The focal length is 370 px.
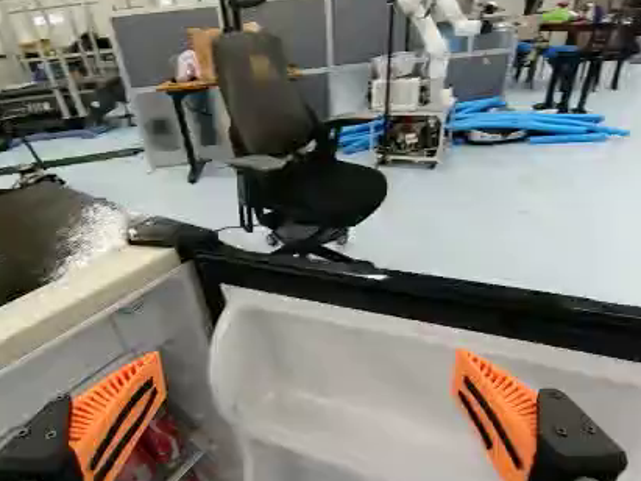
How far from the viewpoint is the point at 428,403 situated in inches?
12.78

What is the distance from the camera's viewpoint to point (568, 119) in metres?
3.475

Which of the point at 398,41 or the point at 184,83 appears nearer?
the point at 184,83

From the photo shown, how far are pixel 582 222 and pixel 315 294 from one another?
225.9 cm

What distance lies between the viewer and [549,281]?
1612 millimetres

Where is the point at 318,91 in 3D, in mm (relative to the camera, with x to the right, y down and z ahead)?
(-19, -1335, 3538)

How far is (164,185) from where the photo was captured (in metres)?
3.122

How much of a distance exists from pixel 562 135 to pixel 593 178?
0.990 m

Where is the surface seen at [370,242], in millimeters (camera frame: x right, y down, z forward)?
(266, 21, 2015)

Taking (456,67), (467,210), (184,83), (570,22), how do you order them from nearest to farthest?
1. (467,210)
2. (184,83)
3. (456,67)
4. (570,22)

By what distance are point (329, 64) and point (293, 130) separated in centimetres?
213.8

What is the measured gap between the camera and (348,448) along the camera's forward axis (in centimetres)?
33.6

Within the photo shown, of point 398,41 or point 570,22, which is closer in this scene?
point 398,41

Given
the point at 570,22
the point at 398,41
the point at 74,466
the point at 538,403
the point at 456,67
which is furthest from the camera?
the point at 570,22

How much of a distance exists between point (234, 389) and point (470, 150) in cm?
340.8

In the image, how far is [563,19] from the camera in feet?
17.750

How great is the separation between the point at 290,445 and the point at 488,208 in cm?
223.4

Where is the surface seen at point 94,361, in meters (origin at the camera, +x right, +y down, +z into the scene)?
(-0.260, 0.139, 0.405)

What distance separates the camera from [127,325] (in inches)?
16.98

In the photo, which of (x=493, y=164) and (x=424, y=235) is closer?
(x=424, y=235)

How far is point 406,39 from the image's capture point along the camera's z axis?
3233 mm

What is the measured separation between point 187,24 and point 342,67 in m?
1.316

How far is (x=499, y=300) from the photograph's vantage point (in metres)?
0.260
